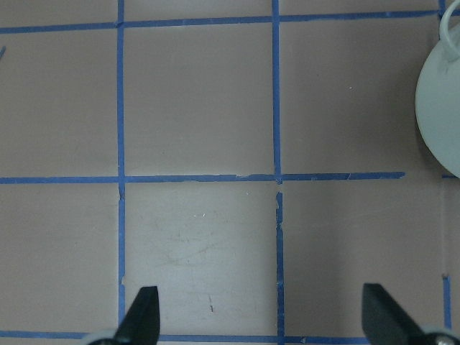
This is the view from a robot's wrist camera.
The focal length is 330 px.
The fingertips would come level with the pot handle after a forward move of 0.294 metres.
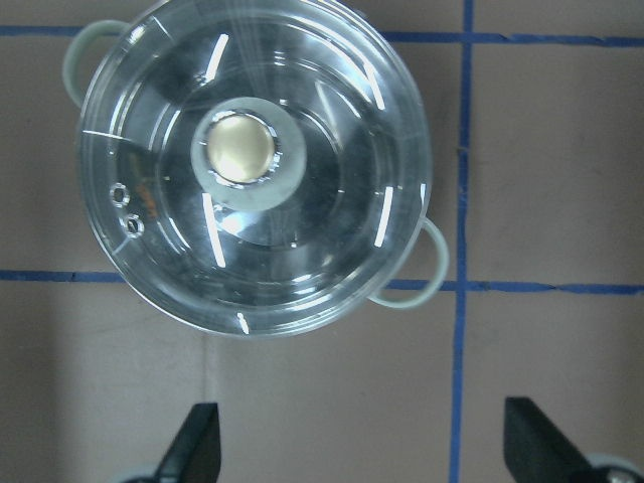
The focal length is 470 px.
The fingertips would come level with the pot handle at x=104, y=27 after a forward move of 0.251 metres.
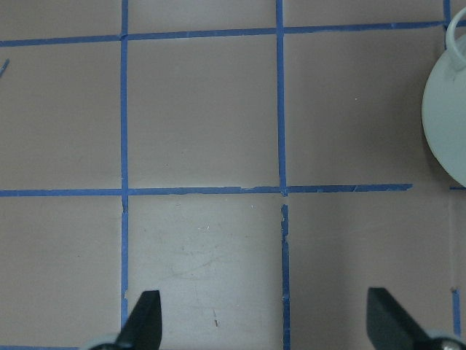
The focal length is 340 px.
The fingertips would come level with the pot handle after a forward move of 0.294 metres.
